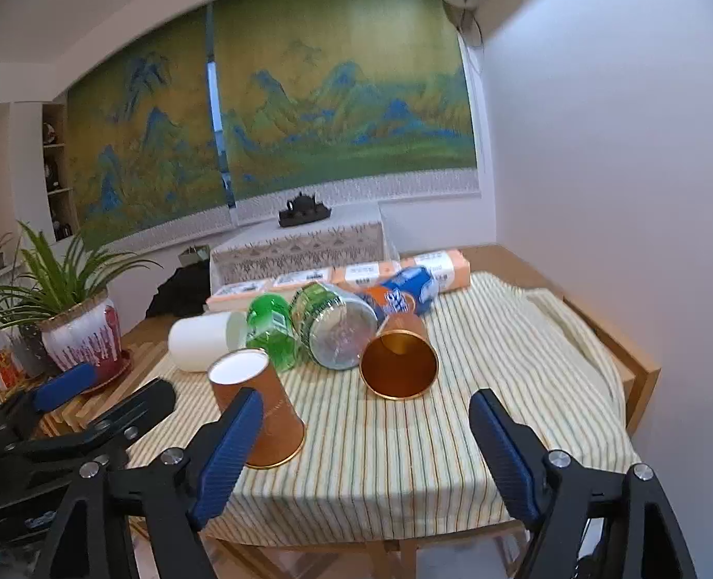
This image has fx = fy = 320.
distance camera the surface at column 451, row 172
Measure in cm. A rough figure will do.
approximately 177 cm
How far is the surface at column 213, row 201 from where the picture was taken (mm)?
approximately 1848 mm
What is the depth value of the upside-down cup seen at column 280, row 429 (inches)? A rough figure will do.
approximately 9 in
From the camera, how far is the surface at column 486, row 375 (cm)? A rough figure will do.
approximately 30 cm
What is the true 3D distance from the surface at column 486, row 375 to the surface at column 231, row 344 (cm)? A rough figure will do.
approximately 29 cm
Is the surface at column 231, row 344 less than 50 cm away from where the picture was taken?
yep
